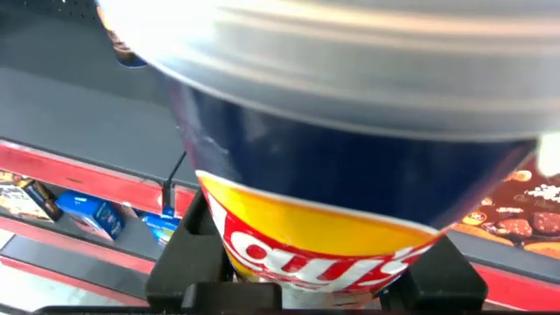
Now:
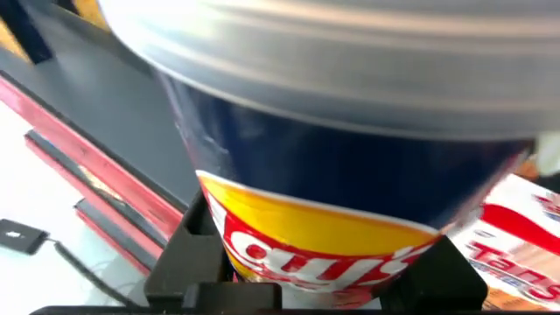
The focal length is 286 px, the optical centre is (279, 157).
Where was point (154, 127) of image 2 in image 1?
[59, 120]
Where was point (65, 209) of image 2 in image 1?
out of view
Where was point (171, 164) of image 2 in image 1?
[83, 143]
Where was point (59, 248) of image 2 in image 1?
out of view
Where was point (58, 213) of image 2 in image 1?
out of view
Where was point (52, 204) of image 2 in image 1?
out of view
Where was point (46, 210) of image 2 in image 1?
out of view
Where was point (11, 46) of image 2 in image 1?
out of view
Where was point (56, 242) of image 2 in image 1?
out of view
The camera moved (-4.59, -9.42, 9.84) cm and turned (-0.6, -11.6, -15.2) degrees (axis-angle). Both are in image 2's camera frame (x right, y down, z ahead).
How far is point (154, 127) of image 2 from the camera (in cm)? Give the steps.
Match in image 1: (59, 120)
Lens distortion: small
Without the rotation = (59, 120) rotated by (0.6, 11.6, 15.2) degrees = (154, 78)
Parallax in y = 78 - 127 = -49 px
Pixels from centre = 78 - 157 = -79 px
Depth = (focal length * move down - pixels from centre * move ahead) / parallax = (286 * (-9.42) - (-79) * 9.84) / (-49) = (-2694.12 - (-777.36)) / (-49) = -1916.76 / (-49) = 39.1 cm
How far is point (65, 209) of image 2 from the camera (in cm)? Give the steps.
Match in image 1: out of view, so can't triangulate
Depth: about 126.1 cm
